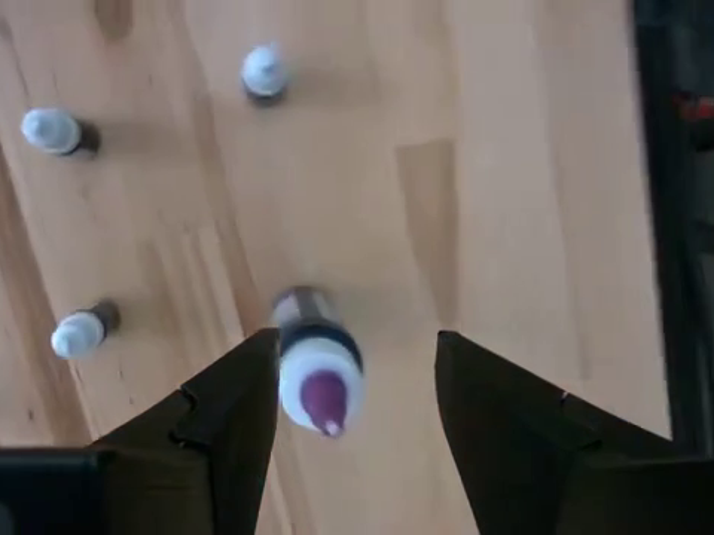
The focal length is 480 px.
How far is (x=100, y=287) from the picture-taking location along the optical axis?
22.7 cm

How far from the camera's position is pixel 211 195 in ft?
0.757

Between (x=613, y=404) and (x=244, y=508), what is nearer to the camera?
(x=244, y=508)

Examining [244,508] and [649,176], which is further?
[649,176]

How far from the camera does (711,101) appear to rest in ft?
0.857

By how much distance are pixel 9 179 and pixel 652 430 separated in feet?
1.225

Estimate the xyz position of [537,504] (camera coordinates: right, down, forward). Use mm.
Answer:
(25, 33, 67)

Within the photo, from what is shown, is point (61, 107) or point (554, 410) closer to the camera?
point (554, 410)

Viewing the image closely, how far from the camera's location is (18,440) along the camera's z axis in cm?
23.0

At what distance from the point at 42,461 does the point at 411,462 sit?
262mm

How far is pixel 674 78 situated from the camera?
260 mm

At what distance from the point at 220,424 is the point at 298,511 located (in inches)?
9.12

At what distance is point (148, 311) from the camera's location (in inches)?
9.17

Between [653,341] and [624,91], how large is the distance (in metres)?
0.140

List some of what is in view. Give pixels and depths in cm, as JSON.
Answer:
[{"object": "larger bottle", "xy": [317, 366], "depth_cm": 15.0}]

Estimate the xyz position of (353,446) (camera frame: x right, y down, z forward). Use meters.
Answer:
(-0.002, 0.098, 0.263)

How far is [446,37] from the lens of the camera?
241 mm

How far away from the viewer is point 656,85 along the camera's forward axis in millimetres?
261
